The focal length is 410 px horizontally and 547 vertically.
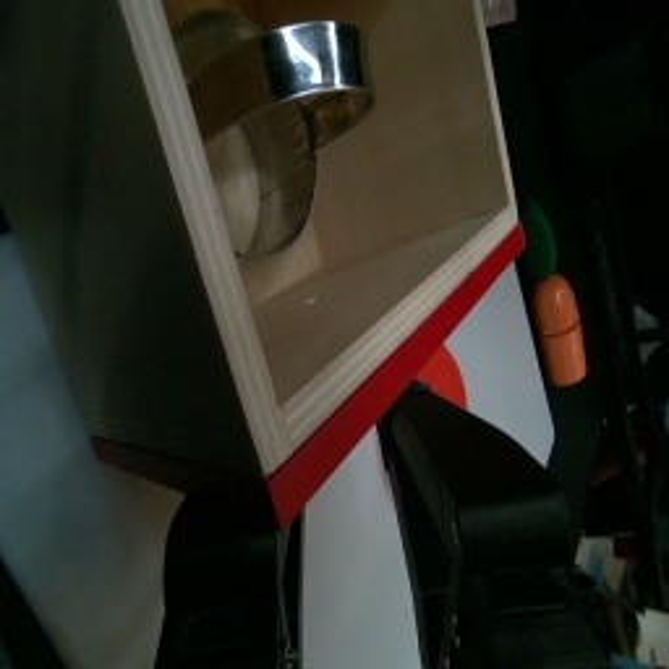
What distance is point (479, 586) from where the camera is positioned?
0.237 feet

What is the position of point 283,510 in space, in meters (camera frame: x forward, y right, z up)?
(0.077, -0.010, -0.024)

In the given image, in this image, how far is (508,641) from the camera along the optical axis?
6.5 centimetres

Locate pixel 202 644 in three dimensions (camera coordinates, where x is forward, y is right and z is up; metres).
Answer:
(0.066, -0.022, -0.037)

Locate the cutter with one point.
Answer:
[320,61]

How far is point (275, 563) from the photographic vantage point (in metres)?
0.07

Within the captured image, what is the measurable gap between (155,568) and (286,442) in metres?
0.11

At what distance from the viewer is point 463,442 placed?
93 mm

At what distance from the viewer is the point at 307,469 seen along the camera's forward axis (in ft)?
0.27

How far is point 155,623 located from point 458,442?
0.419ft

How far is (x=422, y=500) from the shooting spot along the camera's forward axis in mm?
117

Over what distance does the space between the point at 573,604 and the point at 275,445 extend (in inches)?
2.20

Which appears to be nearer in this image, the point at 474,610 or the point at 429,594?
the point at 474,610

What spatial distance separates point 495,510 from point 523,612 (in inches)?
0.50

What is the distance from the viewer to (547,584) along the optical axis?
0.07 metres

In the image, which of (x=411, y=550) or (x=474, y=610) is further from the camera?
(x=411, y=550)

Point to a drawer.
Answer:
(380, 223)

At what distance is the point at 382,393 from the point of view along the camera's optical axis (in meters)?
0.10
